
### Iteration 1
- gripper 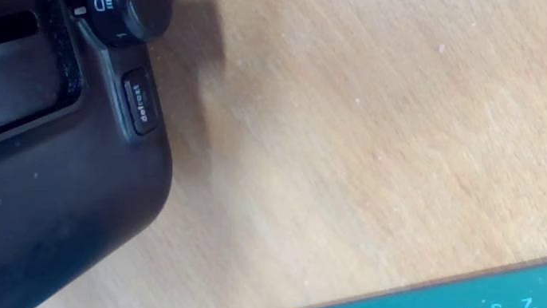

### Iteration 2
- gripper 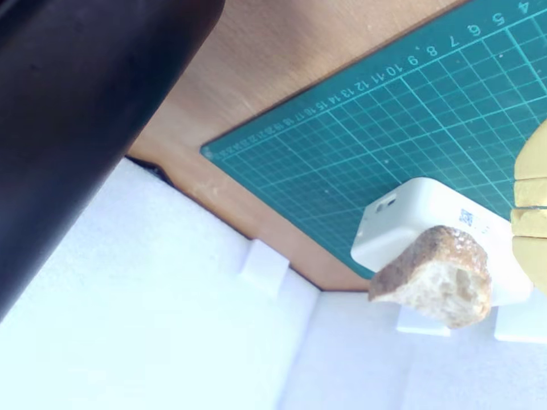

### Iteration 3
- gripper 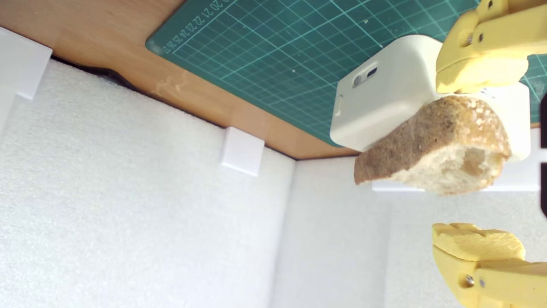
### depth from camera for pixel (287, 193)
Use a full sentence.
Relative to the camera, pixel (287, 193) sits at a depth of 24.3 in.

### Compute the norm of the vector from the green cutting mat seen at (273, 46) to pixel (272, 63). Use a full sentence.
Measured point to point, the green cutting mat seen at (273, 46) and pixel (272, 63) are 1.1 in apart.

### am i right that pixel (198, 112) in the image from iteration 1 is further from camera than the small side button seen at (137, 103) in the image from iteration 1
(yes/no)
yes

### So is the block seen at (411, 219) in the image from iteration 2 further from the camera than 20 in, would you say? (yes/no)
no

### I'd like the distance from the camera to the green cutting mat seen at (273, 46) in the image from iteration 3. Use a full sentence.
Seen from the camera, the green cutting mat seen at (273, 46) in the image from iteration 3 lies at a depth of 11.6 in.

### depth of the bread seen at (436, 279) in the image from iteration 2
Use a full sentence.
The z-distance from the camera to the bread seen at (436, 279) in the image from iteration 2 is 14.2 in.

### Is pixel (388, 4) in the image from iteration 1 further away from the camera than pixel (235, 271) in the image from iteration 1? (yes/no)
no

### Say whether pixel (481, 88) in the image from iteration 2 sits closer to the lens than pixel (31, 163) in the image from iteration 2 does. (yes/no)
no

